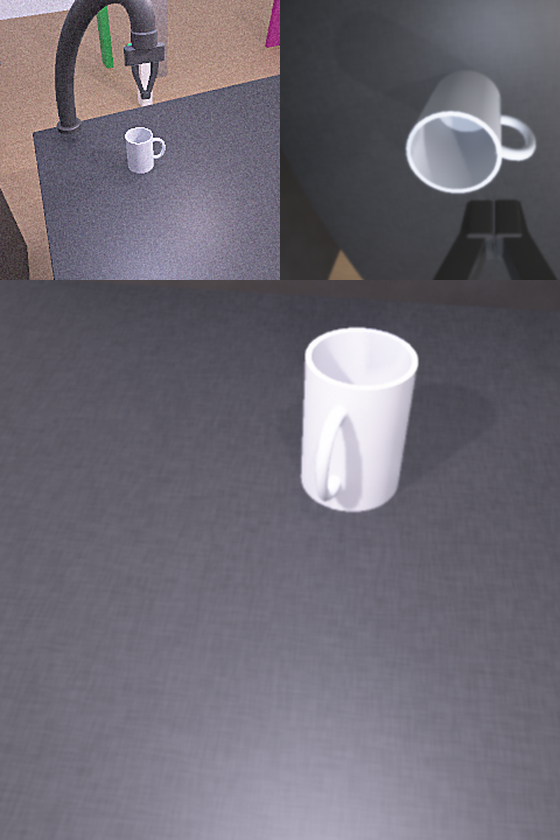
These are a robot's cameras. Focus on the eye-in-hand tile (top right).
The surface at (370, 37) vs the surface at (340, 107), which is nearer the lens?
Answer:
the surface at (370, 37)
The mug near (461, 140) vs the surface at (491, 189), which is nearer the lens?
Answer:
the mug near (461, 140)
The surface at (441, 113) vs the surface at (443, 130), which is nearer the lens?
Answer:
the surface at (441, 113)
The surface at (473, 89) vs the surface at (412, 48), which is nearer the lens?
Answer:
the surface at (473, 89)
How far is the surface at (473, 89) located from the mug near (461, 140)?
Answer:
approx. 0.082 meters
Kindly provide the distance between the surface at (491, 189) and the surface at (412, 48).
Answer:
approx. 0.221 meters
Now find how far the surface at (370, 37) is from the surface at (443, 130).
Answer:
approx. 0.142 meters
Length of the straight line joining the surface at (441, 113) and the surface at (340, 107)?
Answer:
approx. 0.200 meters
